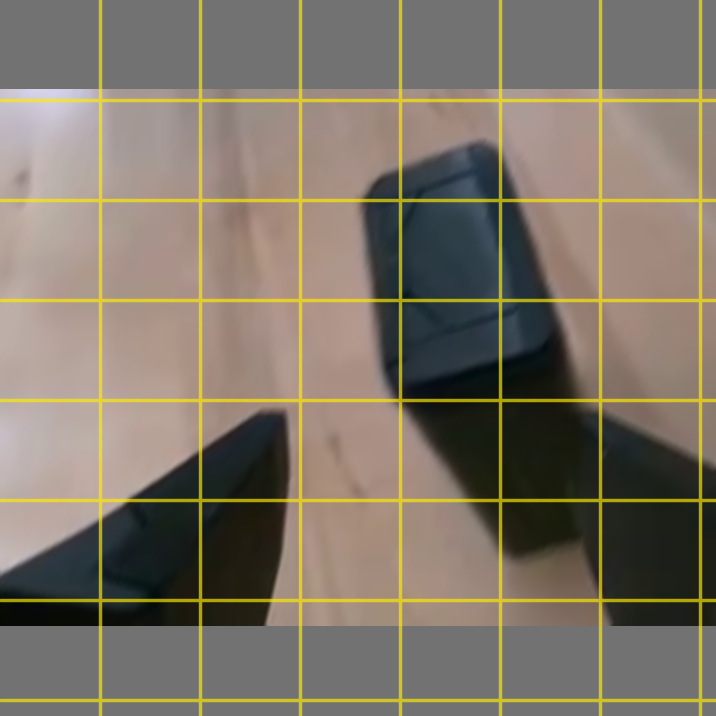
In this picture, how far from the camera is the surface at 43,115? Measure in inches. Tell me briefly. Roughly 17.6in.
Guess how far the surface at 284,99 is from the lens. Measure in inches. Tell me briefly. Somewhere near 13.6in.
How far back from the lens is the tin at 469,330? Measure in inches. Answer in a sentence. I'd estimate 4.7in.
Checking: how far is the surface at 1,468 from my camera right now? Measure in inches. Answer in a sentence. The surface at 1,468 sits about 10.9in away.
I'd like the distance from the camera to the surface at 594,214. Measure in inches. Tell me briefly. Close to 9.1in.
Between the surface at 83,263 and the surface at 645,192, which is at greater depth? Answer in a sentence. The surface at 83,263 is further away.
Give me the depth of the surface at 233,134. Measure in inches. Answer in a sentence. It's about 13.6in away.
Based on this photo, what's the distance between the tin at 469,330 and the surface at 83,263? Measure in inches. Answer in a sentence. The distance is about 10.3in.
